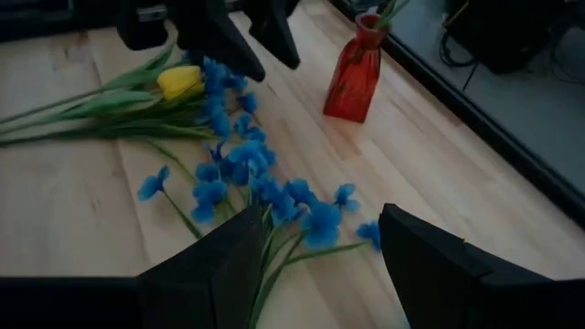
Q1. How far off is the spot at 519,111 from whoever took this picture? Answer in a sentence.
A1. From the lens, the spot at 519,111 is about 173.5 centimeters away.

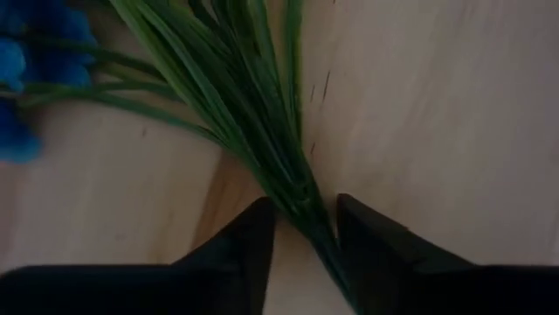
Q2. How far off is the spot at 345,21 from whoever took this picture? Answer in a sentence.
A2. From the lens, the spot at 345,21 is about 10.1 centimeters away.

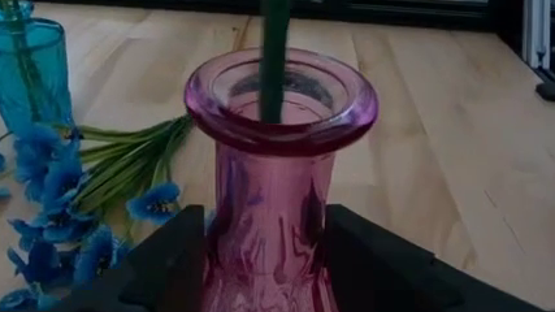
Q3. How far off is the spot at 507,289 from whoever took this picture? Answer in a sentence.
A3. From the lens, the spot at 507,289 is about 24.8 centimeters away.

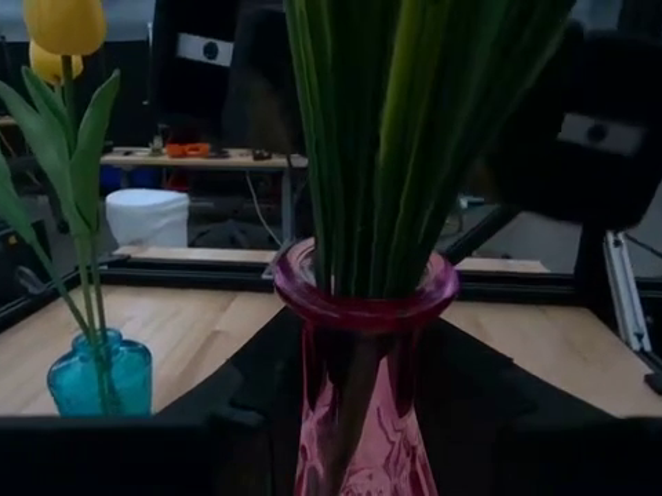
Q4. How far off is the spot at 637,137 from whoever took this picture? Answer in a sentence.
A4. From the lens, the spot at 637,137 is about 14.2 centimeters away.

